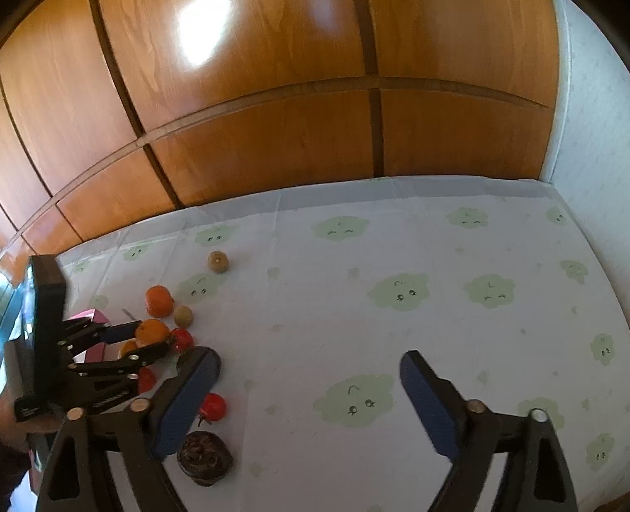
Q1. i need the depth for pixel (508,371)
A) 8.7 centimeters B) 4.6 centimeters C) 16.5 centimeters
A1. C) 16.5 centimeters

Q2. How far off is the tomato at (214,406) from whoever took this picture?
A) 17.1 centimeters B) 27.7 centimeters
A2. A) 17.1 centimeters

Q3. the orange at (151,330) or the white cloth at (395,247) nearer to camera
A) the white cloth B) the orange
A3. B) the orange

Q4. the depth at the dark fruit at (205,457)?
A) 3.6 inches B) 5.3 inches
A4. B) 5.3 inches

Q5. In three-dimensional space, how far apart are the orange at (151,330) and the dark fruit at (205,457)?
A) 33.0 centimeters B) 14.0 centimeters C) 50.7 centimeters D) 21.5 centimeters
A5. B) 14.0 centimeters

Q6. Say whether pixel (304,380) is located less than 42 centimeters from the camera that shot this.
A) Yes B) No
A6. A) Yes

